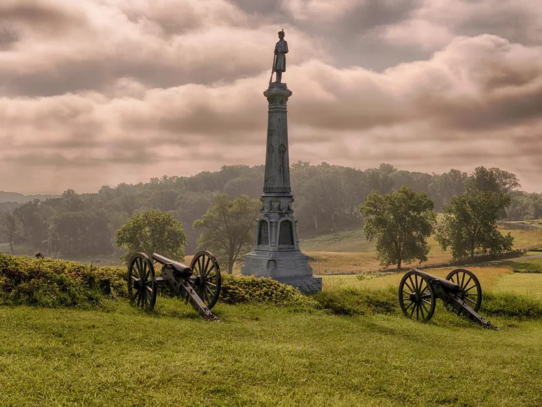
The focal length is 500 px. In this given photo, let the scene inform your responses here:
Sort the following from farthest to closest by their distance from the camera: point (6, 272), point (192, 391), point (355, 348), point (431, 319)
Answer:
point (431, 319)
point (6, 272)
point (355, 348)
point (192, 391)

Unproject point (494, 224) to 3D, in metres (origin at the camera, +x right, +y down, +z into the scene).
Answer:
(22.25, 2.06, 50.12)

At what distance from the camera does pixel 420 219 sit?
153ft

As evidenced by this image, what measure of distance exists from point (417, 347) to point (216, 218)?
4651 cm

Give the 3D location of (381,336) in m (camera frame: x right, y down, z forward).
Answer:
(2.77, 3.33, 12.57)

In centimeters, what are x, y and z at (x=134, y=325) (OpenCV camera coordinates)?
(-297, 266, 1095)

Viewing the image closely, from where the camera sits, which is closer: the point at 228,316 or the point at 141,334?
the point at 141,334

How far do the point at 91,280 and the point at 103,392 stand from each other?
7.06 metres

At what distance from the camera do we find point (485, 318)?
17219 mm

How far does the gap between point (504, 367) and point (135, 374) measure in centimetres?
714

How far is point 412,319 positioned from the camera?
1616 cm

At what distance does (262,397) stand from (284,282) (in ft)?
48.4

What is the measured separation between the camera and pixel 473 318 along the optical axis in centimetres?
1561

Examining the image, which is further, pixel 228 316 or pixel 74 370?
pixel 228 316

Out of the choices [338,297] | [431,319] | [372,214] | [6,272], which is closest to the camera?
[6,272]

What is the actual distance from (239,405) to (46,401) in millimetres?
2715

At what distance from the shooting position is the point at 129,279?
14.0 meters

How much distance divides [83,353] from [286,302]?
337 inches

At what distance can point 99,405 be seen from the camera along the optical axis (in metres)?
7.09

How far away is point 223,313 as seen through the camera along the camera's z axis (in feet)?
45.6

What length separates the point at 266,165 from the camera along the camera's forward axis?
2359 centimetres

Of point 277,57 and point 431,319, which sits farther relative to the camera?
point 277,57

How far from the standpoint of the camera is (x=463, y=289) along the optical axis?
623 inches
